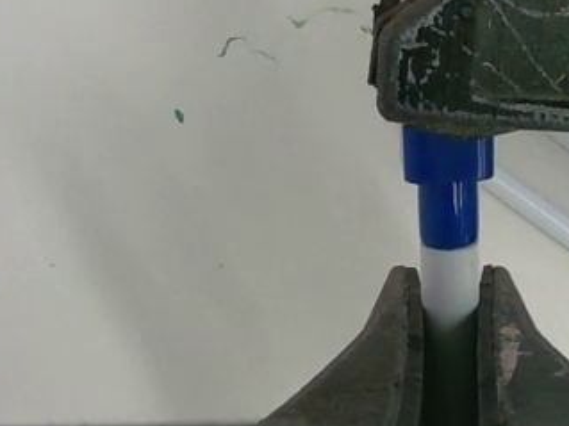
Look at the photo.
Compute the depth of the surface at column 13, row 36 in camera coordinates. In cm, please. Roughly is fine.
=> 26 cm
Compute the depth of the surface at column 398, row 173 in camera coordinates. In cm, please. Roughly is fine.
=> 26 cm
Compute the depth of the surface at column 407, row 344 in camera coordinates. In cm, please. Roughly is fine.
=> 10 cm
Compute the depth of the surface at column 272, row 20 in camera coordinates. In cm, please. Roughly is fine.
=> 27 cm
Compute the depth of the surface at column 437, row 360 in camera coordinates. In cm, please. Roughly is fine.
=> 10 cm
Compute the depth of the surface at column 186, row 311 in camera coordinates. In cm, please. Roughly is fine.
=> 24 cm
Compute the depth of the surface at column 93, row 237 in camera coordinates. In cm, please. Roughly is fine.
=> 24 cm
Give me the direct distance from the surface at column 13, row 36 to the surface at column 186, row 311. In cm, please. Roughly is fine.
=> 10 cm
